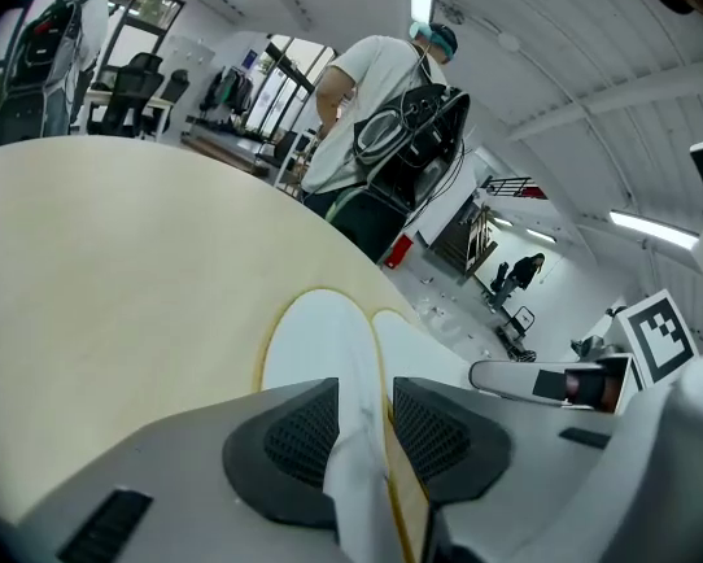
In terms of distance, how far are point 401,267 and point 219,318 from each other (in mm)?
3186

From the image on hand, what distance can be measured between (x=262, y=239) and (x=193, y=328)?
0.175 meters

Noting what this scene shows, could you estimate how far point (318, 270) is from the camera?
28.4cm

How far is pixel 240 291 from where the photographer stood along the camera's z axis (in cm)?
18.1

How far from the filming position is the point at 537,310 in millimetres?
3325

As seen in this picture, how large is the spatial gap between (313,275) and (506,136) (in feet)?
12.199

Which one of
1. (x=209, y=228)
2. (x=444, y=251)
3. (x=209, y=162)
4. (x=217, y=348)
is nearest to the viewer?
(x=217, y=348)

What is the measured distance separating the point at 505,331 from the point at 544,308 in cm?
126.4

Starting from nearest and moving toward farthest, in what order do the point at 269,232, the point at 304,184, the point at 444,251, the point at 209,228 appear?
the point at 209,228, the point at 269,232, the point at 304,184, the point at 444,251

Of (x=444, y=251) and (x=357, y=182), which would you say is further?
(x=444, y=251)

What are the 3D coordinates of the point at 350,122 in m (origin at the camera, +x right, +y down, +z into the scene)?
(-0.011, -0.523, 0.545)

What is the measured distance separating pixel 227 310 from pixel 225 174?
412 mm

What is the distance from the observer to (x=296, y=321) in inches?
7.39

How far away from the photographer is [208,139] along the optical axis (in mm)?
2757

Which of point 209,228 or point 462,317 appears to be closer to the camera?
point 209,228

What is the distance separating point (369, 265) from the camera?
0.397 meters

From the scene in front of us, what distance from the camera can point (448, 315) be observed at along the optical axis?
102.66 inches

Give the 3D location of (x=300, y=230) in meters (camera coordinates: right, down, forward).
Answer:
(-0.098, -0.097, 0.364)

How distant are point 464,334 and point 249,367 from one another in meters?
2.902

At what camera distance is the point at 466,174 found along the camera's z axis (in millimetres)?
4202

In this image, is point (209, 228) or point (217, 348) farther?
point (209, 228)

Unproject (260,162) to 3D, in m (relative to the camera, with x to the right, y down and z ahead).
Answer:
(-1.538, -1.951, 2.843)

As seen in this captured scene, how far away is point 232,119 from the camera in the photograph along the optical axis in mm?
3892
